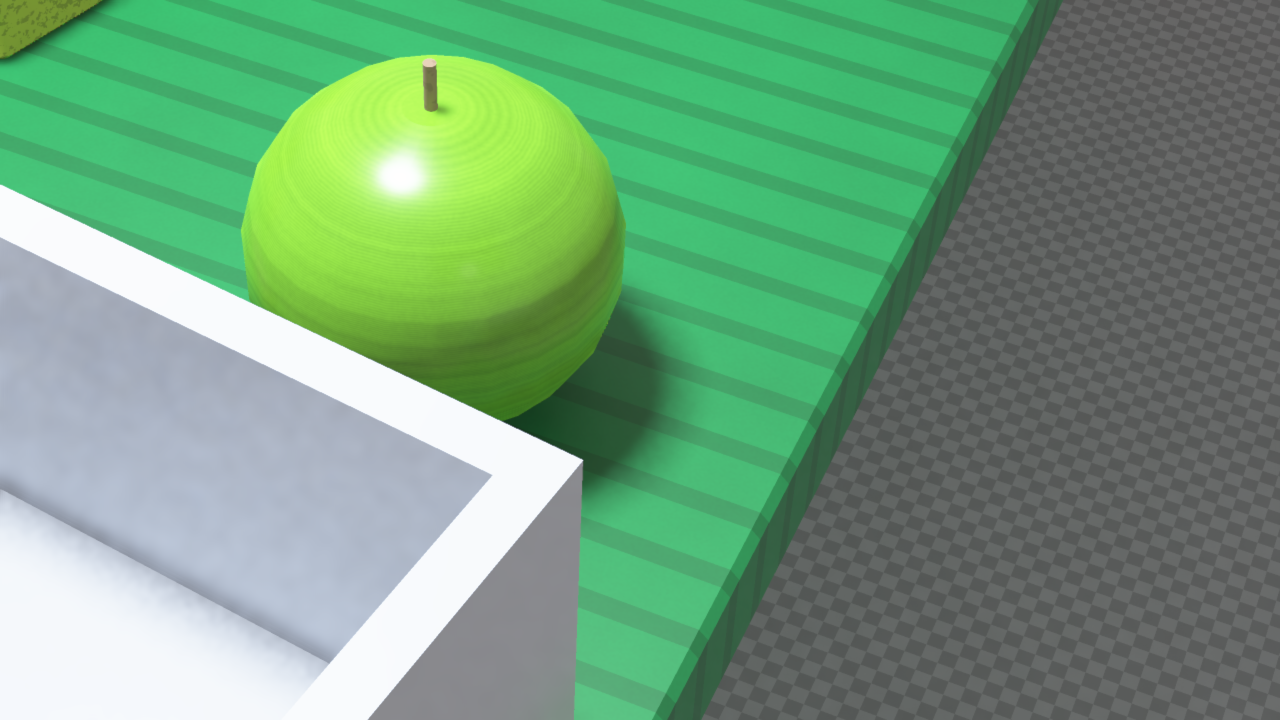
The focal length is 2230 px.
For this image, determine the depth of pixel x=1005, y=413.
around 1507 mm
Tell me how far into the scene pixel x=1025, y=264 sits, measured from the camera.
around 1612 mm
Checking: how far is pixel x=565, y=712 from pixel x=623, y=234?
around 96 mm
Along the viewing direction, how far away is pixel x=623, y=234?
around 424 mm
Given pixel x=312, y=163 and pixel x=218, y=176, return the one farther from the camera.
pixel x=218, y=176
